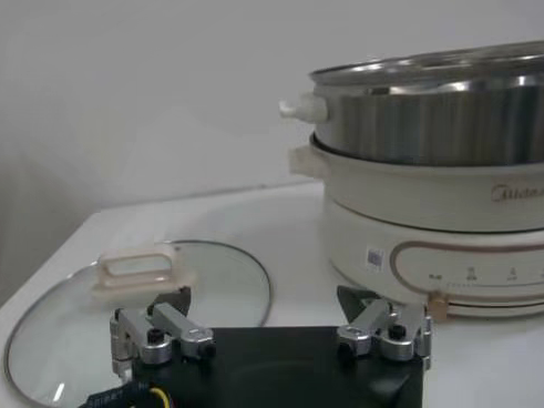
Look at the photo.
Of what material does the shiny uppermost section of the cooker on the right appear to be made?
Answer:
Metal, likely stainless steel
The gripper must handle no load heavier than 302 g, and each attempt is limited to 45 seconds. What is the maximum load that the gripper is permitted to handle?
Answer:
302 g
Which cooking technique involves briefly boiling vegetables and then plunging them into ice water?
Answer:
Blanching
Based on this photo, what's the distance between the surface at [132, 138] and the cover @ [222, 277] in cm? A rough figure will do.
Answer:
About 39 cm.
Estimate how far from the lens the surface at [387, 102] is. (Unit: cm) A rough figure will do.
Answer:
30 cm, roughly.
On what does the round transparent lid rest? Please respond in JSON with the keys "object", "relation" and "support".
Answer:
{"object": "transparent lid", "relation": "on", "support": "white table"}
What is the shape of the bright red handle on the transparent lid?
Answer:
The handle on the lid is not bright red but cream-coloured, and it is a loop with a rectangular opening.
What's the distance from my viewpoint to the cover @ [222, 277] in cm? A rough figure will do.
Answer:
I'd estimate 44 cm.
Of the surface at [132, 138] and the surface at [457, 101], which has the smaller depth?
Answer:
Going with the surface at [457, 101].
